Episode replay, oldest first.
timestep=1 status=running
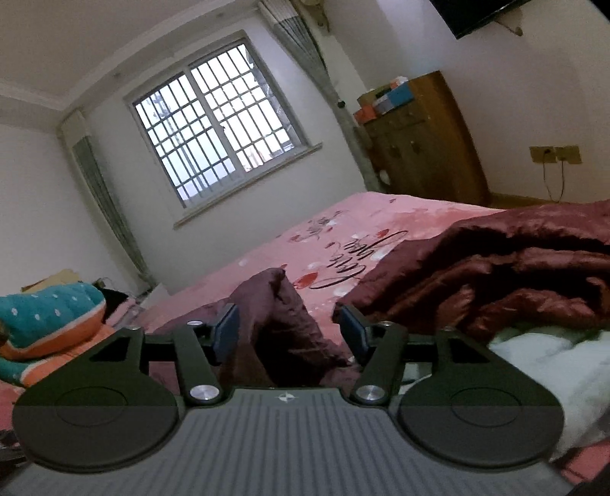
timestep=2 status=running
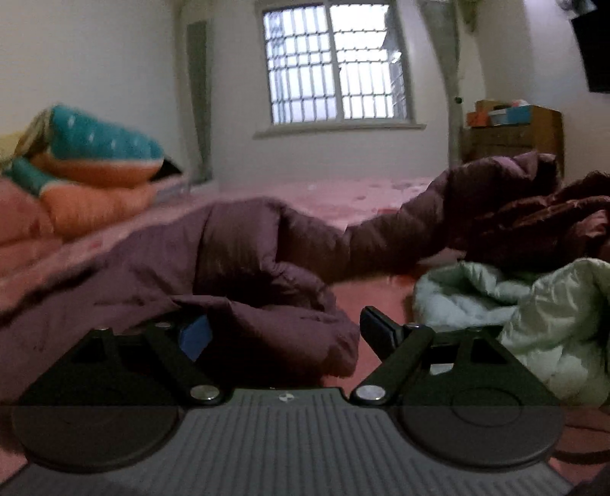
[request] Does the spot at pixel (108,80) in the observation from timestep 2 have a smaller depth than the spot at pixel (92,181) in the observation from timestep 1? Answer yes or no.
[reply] yes
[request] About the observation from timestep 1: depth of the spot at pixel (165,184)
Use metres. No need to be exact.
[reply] 2.3
